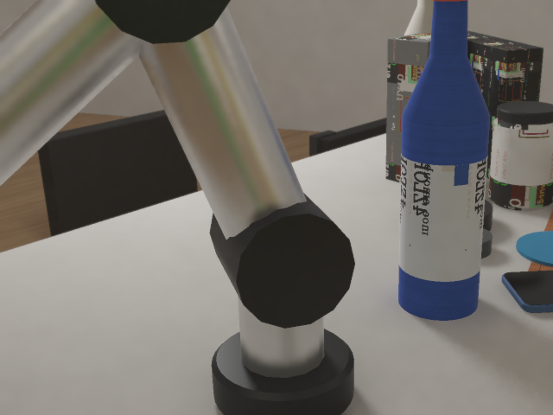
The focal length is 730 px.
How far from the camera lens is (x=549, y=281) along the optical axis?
28.34 inches

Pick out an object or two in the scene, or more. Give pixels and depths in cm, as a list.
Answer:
- jar (522,156): 90.2 cm

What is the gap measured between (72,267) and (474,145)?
1.514 ft

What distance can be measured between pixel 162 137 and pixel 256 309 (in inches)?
83.36

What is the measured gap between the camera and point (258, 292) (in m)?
0.49

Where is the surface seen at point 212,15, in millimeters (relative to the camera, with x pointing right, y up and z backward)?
(-37, 111, -420)

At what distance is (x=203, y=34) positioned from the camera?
1.433ft

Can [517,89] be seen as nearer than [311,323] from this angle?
No

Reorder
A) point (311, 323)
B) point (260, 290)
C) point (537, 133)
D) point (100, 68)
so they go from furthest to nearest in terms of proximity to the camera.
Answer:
point (537, 133), point (311, 323), point (260, 290), point (100, 68)

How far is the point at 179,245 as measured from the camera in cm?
86.7

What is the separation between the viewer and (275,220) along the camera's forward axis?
1.558 ft

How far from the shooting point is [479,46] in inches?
40.91

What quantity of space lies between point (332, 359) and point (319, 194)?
1.588 ft

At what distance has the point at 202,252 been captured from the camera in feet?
2.76

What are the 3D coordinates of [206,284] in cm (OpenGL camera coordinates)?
(-7.4, -8.1, -76.3)

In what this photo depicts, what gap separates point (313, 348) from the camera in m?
0.54

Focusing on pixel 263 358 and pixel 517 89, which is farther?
pixel 517 89

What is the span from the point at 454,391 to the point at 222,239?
0.22m
